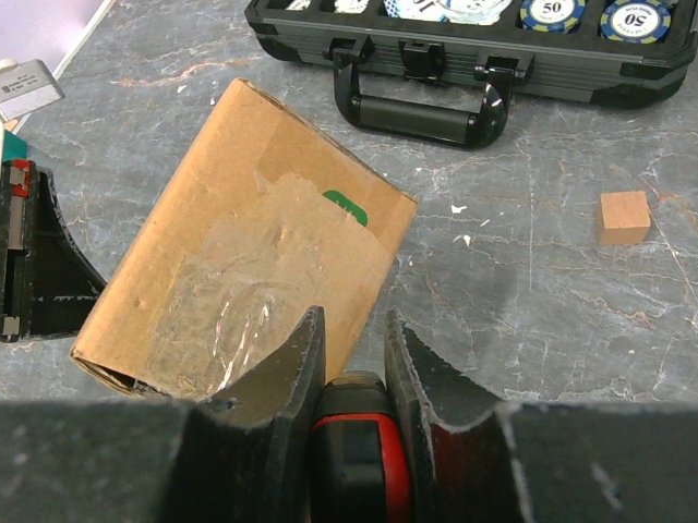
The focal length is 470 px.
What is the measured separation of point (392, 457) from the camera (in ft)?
0.27

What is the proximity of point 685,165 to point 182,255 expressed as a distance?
31.5 cm

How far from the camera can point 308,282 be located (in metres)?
0.19

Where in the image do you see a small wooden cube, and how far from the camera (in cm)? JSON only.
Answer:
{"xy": [624, 217], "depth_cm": 27.6}

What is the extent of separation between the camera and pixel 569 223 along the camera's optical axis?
1.015 ft

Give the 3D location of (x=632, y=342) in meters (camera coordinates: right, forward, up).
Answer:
(0.168, 0.272, -0.048)

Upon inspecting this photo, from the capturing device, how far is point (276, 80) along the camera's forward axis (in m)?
0.44

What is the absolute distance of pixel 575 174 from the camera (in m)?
0.32

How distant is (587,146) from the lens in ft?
1.07

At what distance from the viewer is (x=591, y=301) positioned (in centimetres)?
28.8

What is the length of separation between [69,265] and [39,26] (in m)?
0.47

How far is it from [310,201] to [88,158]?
39.0 cm

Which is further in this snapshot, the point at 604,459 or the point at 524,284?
the point at 524,284

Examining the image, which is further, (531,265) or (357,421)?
(531,265)

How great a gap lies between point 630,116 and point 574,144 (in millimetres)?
43

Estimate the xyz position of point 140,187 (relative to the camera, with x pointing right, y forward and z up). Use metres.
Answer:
(-0.195, 0.444, 0.069)

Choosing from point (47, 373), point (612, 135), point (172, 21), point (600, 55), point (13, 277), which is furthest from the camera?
point (172, 21)

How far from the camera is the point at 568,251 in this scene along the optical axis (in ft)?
0.99
